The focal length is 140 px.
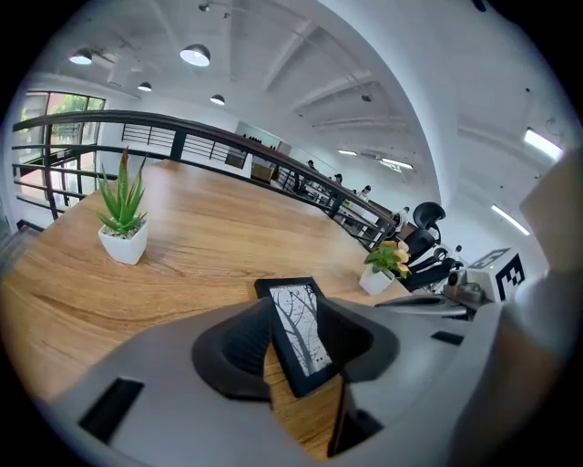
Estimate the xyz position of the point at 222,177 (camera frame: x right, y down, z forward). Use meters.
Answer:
(-0.337, -0.264, 0.603)

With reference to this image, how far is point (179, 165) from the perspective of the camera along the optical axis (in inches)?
19.32

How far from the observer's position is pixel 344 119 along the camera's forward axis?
3553 mm

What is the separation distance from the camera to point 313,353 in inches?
5.13

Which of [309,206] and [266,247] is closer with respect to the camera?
[266,247]

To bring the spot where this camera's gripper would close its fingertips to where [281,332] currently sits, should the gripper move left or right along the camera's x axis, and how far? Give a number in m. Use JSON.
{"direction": "left", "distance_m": 0.020}

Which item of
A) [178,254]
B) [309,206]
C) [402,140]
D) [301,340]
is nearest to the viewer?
[301,340]

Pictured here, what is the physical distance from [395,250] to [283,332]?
300mm

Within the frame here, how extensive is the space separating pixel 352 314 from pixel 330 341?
0.028 meters

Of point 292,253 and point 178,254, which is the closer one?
point 178,254

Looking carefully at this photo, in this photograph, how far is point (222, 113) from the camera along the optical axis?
3.771m

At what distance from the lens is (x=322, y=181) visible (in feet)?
3.308

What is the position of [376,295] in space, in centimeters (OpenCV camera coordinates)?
(22.6, 17.3, 31.4)

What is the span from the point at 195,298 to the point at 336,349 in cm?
15.7

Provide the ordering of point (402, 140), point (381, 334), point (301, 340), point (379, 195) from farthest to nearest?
point (379, 195) → point (402, 140) → point (301, 340) → point (381, 334)

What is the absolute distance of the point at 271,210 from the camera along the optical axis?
50.6 cm

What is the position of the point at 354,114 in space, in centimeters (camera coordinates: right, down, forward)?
(185.8, -347.2, 312.8)

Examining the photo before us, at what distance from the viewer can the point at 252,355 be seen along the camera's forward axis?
0.064 meters

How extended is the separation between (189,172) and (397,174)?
19.685 ft

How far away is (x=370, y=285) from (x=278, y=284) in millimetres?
242

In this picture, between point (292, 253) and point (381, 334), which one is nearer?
point (381, 334)

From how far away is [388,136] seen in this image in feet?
10.161

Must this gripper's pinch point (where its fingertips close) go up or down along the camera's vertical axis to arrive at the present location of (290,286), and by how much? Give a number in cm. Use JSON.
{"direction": "down", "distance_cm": 3.6}

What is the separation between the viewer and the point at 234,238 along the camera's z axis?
267 millimetres

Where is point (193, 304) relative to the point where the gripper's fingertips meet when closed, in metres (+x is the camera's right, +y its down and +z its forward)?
(-0.121, 0.030, 0.017)

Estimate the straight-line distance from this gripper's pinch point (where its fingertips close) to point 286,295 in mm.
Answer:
96

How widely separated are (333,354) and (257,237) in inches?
10.70
